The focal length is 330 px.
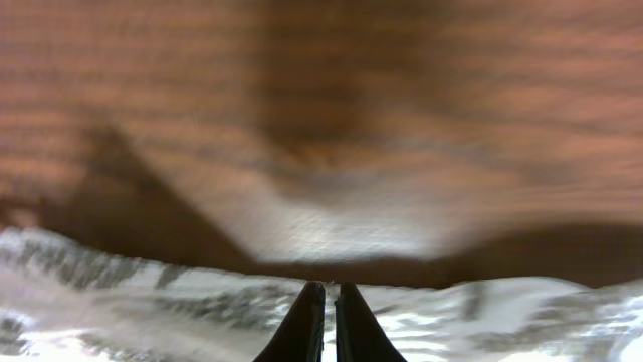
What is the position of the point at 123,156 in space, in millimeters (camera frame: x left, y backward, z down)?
(86, -138, -11)

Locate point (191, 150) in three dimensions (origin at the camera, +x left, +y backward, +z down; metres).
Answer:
(0.055, -0.134, -0.013)

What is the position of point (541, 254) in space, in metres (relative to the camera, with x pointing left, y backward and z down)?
(-0.089, -0.133, 0.030)

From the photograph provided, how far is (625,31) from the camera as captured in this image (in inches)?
4.33

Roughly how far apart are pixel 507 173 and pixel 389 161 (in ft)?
0.15

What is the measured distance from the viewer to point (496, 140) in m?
0.12

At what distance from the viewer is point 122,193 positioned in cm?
14.2

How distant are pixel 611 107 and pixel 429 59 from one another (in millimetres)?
68

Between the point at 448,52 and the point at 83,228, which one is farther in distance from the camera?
the point at 83,228

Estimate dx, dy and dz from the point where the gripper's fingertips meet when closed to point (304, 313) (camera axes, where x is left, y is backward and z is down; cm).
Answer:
(0.3, 2.4, -0.5)

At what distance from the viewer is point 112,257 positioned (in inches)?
5.64

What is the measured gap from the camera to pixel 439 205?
0.430 feet

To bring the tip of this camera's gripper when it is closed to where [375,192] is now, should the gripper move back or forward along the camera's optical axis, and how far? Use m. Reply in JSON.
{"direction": "forward", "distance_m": 0.037}

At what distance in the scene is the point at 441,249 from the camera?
0.446 feet

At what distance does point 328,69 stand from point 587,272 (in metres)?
0.13

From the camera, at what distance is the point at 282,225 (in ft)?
0.46

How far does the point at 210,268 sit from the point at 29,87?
4.17 inches

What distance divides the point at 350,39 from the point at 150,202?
0.352ft

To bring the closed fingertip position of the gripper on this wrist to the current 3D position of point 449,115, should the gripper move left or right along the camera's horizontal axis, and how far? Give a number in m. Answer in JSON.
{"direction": "right", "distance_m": 0.048}

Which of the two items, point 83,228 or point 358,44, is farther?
point 83,228

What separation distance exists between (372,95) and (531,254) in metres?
0.09

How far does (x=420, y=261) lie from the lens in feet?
0.45

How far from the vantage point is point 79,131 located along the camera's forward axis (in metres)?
0.14

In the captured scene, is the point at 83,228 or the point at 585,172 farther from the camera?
the point at 83,228

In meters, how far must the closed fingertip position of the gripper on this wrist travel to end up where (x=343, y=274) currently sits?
0.05
